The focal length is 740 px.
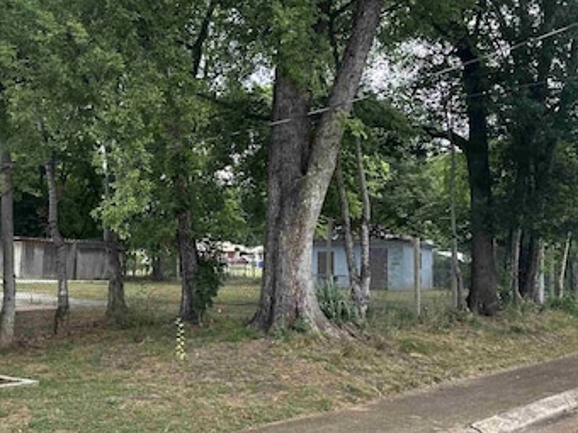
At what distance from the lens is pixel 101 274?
35.1 meters

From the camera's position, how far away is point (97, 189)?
84.4 feet

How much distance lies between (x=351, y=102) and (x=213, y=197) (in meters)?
3.74

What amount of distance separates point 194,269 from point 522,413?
23.3ft

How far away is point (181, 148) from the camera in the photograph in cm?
1257

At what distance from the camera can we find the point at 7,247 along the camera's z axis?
12.0 metres

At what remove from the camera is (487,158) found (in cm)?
1786

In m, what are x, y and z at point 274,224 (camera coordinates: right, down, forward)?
(-0.25, 0.14, 11.86)

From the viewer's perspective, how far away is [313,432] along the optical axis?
22.9 ft

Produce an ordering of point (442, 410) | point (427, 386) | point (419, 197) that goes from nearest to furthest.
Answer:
1. point (442, 410)
2. point (427, 386)
3. point (419, 197)

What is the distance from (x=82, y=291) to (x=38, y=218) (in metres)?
13.9

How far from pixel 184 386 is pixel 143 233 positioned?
524cm

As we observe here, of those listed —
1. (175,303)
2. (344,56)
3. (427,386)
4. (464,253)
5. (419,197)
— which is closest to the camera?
(427,386)

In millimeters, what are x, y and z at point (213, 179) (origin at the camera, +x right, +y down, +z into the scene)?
(-1524, -748, 14697)

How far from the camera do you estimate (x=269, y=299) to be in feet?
37.8

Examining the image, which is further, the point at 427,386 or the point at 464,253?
the point at 464,253

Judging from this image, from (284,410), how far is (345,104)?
17.4ft

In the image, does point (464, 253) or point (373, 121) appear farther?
point (464, 253)

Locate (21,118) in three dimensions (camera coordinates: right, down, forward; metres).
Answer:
(-3.62, -1.34, 9.67)

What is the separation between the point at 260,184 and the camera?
15541mm

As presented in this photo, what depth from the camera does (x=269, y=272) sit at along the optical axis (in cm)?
1178

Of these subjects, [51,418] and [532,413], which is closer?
[51,418]

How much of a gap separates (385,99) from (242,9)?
15.9 feet
